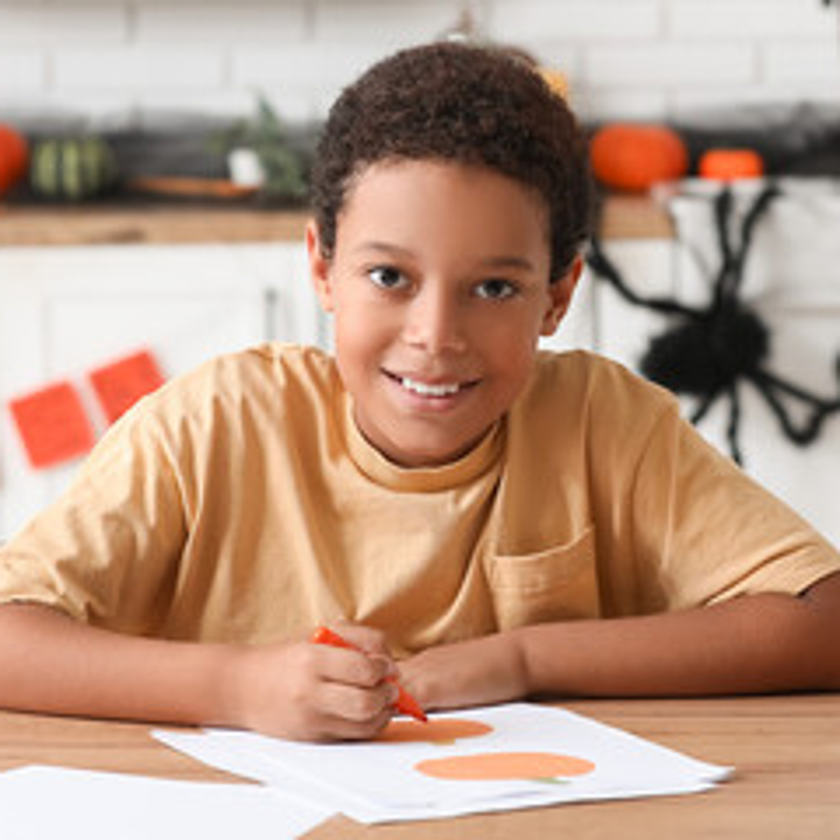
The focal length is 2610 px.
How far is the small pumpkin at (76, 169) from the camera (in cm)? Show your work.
Opposite edges: (28, 169), (115, 169)
Real span ~ 14.8 cm
Span in the image = 115 - 28 = 87 px
Depth = focal length * real span / span in the image = 2610 * 14.8 / 87 = 444.0 cm
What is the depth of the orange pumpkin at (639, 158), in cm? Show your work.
Opposite edges: (589, 158), (687, 158)
Real span ~ 16.5 cm
Span in the image = 687 - 589 = 98 px
Depth = focal length * real span / span in the image = 2610 * 16.5 / 98 = 439.4 cm
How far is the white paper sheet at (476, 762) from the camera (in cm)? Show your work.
Opposite edges: (155, 733), (729, 776)
Real span ~ 37.0 cm
Span in the image = sqrt((729 - 155)**2 + (776 - 733)**2) = 576 px
Depth = focal length * real span / span in the image = 2610 * 37.0 / 576 = 167.7 cm
